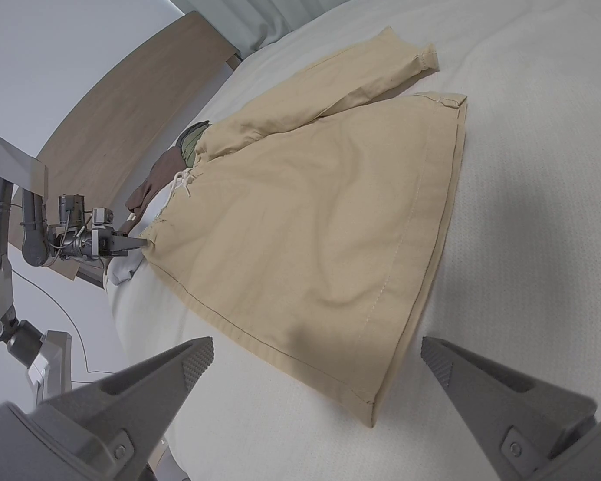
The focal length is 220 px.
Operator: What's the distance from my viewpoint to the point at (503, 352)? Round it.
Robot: ~8 centimetres.
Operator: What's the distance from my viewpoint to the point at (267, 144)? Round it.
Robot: ~27 centimetres.
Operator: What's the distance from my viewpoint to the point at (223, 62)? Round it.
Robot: ~106 centimetres.
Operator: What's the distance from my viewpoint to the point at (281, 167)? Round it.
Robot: ~24 centimetres.
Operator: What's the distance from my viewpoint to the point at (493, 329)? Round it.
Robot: ~8 centimetres.
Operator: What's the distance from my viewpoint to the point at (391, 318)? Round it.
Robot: ~12 centimetres.
